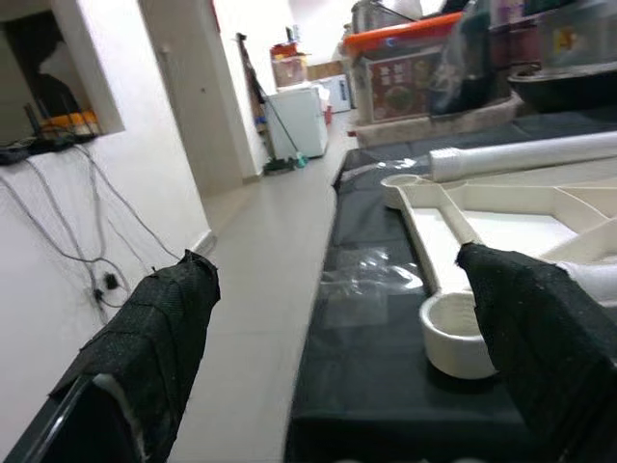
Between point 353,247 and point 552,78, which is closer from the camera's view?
point 353,247

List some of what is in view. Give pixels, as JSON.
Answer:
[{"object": "tiled floor", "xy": [250, 288]}]

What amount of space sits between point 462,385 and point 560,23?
100.3 cm

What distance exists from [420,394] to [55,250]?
4.245ft

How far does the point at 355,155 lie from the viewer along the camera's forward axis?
879 millimetres

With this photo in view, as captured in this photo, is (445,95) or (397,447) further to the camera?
(445,95)

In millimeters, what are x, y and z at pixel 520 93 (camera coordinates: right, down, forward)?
(521, -349, 973)

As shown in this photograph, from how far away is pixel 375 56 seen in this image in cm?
118.1

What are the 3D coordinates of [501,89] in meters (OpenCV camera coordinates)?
(0.581, -0.438, 1.190)

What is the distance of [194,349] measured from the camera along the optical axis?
0.283 feet

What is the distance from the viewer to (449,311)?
271mm

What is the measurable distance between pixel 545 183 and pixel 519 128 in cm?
44.0

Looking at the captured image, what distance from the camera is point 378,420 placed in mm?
227

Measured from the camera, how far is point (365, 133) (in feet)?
4.027

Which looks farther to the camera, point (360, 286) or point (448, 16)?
point (448, 16)

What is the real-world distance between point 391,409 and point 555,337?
0.186m

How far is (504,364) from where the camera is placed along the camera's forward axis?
0.273 ft

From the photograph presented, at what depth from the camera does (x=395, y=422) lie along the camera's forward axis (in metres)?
0.224
